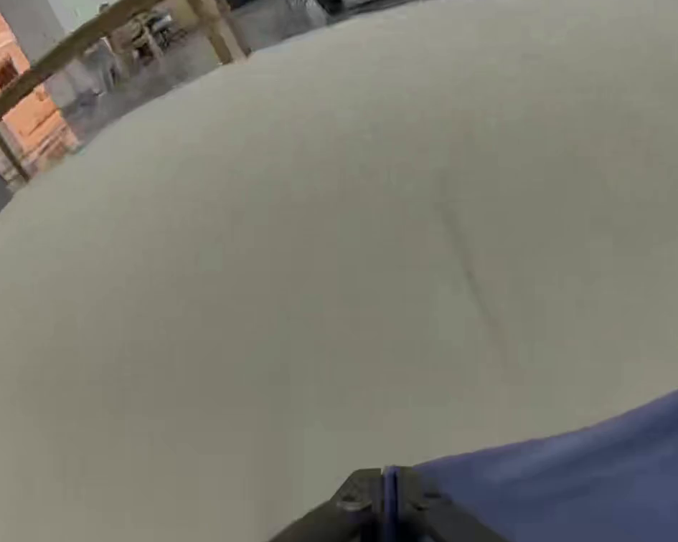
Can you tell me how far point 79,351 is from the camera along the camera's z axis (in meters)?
0.253

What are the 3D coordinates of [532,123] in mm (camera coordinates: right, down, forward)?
(130, -103, 247)

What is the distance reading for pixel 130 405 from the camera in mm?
199

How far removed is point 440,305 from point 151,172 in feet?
1.279

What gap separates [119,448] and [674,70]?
0.495 metres

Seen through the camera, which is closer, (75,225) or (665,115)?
(665,115)

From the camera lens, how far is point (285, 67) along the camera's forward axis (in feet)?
1.793

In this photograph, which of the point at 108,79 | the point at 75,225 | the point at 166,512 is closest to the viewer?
the point at 166,512

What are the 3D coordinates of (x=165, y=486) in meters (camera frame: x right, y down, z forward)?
(-0.081, 0.095, 0.158)

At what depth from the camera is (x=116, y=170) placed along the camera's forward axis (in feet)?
1.671

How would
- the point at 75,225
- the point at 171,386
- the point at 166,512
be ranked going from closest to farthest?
the point at 166,512 < the point at 171,386 < the point at 75,225

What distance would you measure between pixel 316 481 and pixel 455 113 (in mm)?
266

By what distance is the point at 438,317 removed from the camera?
0.170 m

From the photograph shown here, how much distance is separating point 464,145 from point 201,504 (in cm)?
25.1

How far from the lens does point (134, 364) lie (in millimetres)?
220

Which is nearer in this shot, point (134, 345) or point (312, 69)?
point (134, 345)

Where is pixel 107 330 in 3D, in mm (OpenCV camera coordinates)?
(-162, 39, 255)

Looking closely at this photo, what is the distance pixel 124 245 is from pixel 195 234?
0.092 m

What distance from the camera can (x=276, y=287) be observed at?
21.9cm

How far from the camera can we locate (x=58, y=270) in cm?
36.9

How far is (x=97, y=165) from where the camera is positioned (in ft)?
1.913

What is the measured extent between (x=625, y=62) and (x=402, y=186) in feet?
0.862

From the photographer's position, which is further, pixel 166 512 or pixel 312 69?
pixel 312 69
